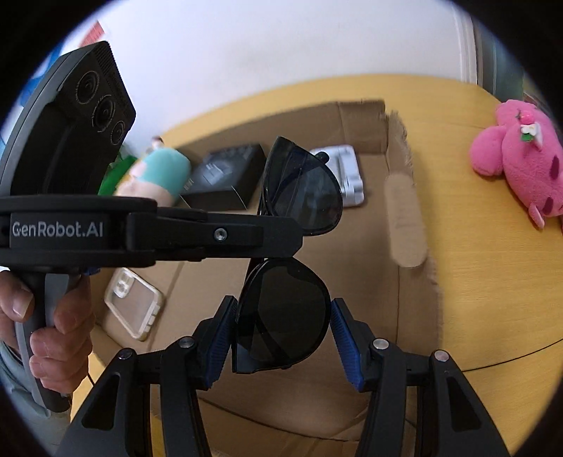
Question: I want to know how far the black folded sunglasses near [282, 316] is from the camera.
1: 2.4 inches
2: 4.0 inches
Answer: 2

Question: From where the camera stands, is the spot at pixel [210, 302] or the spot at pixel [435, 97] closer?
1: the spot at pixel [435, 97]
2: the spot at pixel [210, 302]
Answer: 2

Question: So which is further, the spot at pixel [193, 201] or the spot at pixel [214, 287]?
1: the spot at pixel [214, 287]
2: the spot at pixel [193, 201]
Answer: 2

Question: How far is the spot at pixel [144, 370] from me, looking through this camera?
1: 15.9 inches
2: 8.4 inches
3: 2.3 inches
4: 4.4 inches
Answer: 3

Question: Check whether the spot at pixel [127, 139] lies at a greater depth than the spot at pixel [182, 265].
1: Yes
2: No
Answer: 1

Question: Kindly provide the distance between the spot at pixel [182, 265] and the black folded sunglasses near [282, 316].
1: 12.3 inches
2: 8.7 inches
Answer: 2

